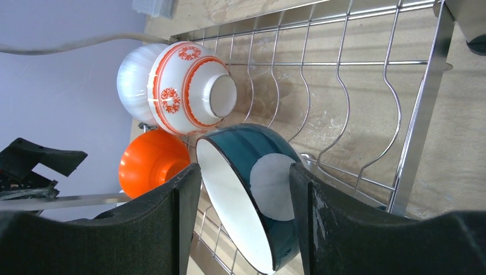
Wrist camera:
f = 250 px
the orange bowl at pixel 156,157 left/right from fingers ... 5.1 inches to the left
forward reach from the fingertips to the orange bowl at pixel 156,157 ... 4.9 inches
